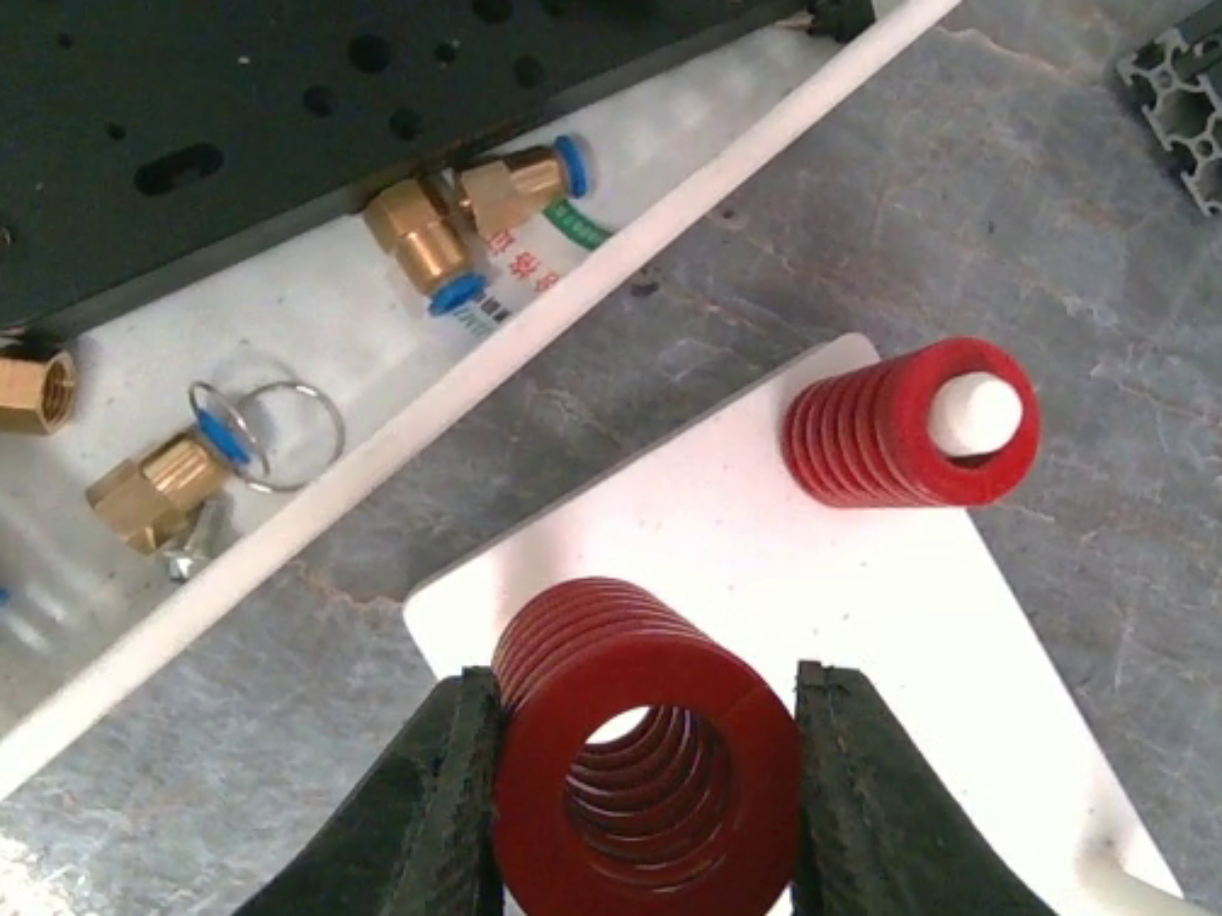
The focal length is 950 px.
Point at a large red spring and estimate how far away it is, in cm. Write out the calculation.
Location: (649, 841)
Endpoints: (499, 773), (798, 773)
Size in pixels = 798 - 499 = 299 px
Real size ≈ 2.8 cm
Distance = focal length * real size / size in pixels = 950 * 2.8 / 299 = 8.9 cm
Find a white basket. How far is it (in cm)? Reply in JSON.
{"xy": [93, 623], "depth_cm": 18.9}
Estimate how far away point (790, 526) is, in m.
0.212
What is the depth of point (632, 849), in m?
0.093
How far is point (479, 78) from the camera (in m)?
0.195
